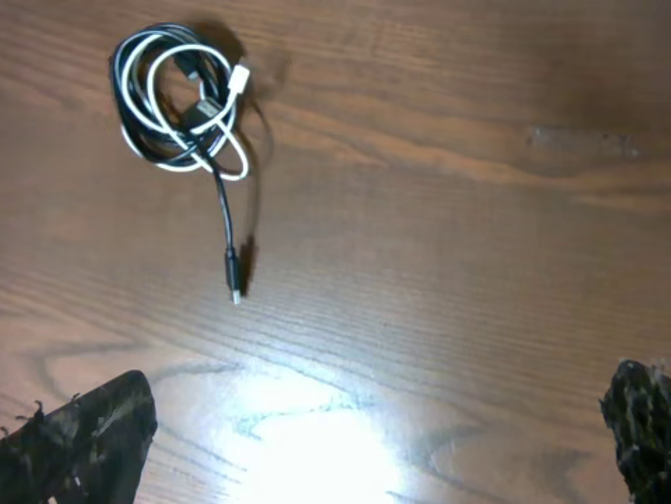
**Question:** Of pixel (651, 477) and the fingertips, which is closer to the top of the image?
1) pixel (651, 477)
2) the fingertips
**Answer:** 2) the fingertips

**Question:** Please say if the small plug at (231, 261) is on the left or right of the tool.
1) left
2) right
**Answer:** 1) left

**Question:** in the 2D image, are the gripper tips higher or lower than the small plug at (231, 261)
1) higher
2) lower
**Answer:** 2) lower

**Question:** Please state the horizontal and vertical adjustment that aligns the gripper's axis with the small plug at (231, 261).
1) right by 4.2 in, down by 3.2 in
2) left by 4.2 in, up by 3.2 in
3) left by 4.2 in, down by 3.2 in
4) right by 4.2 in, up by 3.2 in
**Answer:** 3) left by 4.2 in, down by 3.2 in

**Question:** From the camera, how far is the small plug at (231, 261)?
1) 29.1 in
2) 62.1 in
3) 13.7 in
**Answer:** 3) 13.7 in

